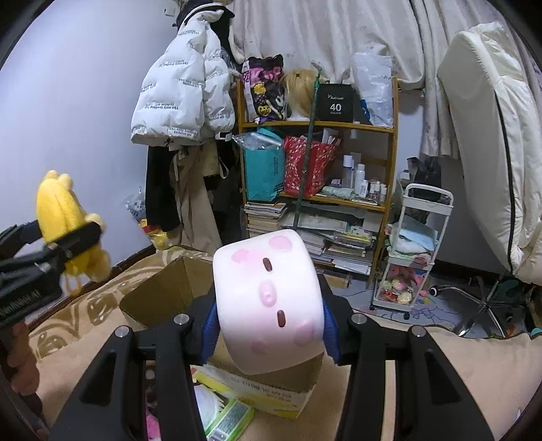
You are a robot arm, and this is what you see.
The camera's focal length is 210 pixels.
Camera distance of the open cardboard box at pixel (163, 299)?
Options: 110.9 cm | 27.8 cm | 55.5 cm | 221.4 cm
27.8 cm
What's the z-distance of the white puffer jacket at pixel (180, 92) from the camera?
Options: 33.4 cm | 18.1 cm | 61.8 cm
61.8 cm
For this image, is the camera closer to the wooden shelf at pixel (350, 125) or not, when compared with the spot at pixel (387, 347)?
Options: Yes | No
No
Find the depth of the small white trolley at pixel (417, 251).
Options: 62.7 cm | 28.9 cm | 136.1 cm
62.7 cm
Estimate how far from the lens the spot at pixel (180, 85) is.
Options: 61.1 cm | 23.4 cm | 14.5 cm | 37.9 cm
61.1 cm
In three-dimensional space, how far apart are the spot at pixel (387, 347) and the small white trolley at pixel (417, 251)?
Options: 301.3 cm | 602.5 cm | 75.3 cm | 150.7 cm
75.3 cm
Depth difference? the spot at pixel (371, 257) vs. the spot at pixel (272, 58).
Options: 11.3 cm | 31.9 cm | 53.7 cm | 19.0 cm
19.0 cm
